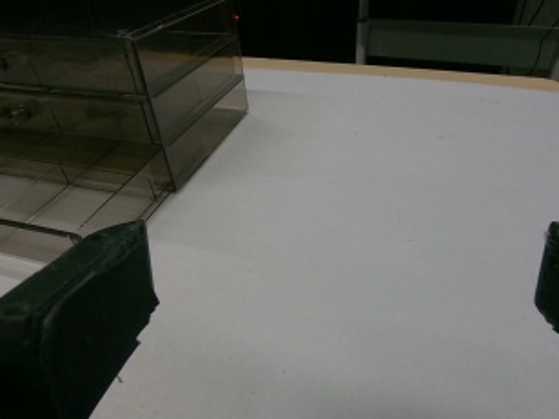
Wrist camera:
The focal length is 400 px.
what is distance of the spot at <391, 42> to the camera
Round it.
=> 157 centimetres.
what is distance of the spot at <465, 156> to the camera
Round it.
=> 29 centimetres.
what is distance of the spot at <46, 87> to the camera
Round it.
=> 26 centimetres.
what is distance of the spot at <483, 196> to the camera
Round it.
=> 25 centimetres.
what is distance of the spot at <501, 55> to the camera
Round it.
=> 145 centimetres.
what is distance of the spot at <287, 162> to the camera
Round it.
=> 30 centimetres.
